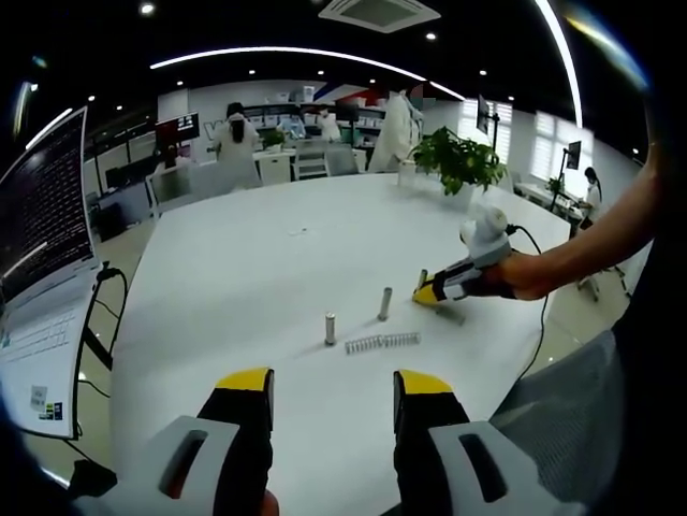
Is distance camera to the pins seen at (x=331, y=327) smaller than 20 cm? No.
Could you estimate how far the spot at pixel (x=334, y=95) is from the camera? Around 469.7 cm.
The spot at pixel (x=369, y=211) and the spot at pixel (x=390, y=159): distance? 99.2 cm
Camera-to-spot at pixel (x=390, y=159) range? That's 149.4 cm.
